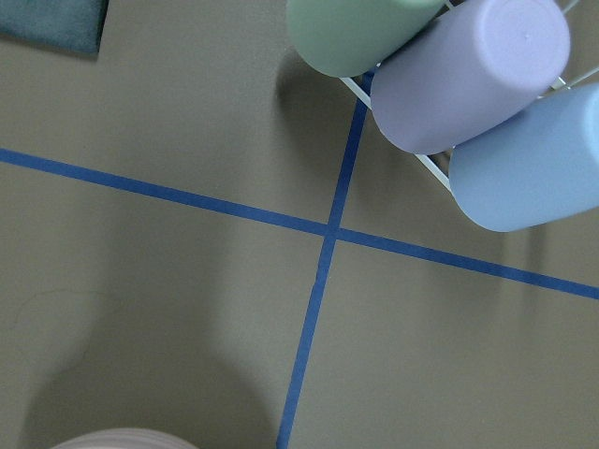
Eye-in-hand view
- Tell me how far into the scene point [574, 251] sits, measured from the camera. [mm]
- approximately 374 mm
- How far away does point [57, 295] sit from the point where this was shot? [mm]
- approximately 344 mm
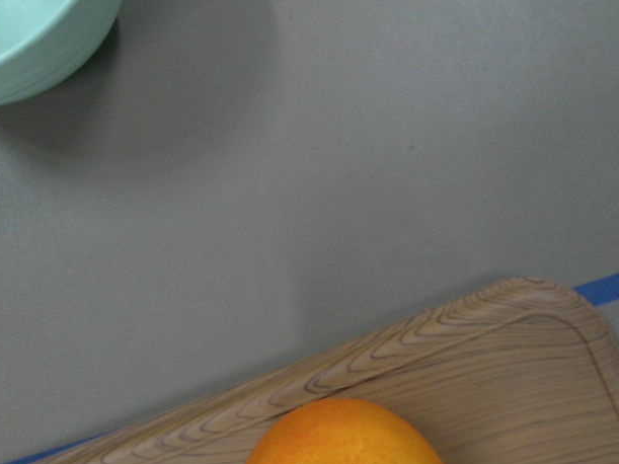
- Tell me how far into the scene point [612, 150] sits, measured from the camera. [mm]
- approximately 199 mm
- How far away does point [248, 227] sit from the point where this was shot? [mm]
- approximately 199 mm
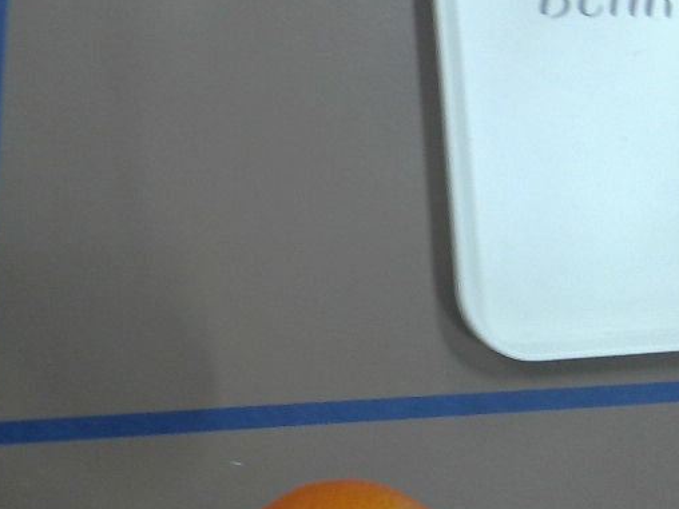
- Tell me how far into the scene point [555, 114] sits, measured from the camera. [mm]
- approximately 332 mm
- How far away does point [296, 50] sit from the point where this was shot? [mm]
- approximately 315 mm
